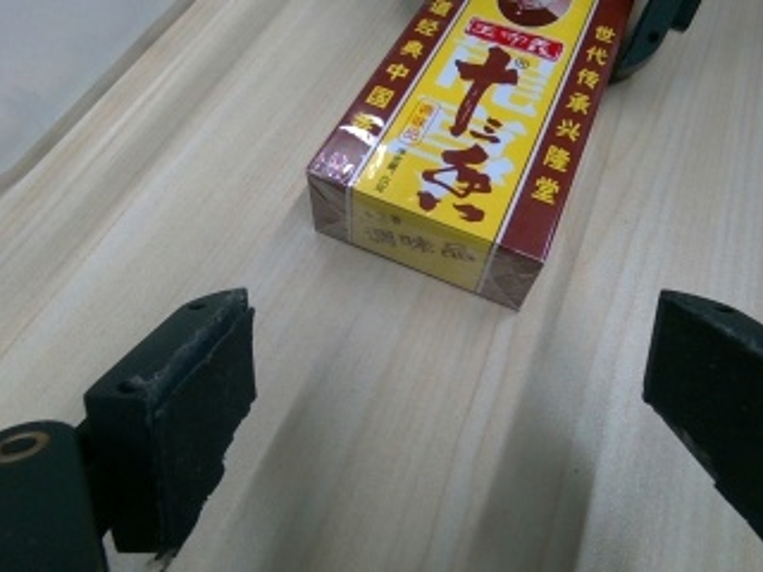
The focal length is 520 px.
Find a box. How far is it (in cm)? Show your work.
Position in the image: (442, 170)
Opposite edges: (368, 83), (578, 156)
Span in pixels = sqrt((578 - 368)^2 + (156 - 83)^2) = 222 px
Physical span ≈ 5.7 cm
Distance = focal length * physical span / span in pixels = 520 * 5.7 / 222 = 13.4 cm
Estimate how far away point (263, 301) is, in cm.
13.1
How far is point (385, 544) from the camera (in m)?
0.107
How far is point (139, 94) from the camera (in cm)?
16.2
